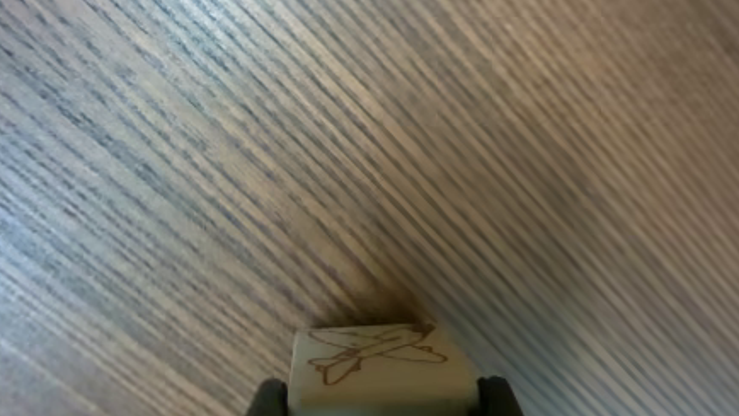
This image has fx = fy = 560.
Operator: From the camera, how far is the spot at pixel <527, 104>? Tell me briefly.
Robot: Roughly 0.114 m.
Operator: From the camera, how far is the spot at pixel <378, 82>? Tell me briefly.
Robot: Roughly 0.111 m.
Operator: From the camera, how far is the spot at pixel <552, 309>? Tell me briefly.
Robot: Roughly 0.122 m.
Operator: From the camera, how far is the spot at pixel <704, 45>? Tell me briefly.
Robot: Roughly 0.115 m.
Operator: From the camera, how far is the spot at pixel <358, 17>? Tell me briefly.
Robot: Roughly 0.109 m.
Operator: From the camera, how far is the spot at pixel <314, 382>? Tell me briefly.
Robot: Roughly 0.086 m.
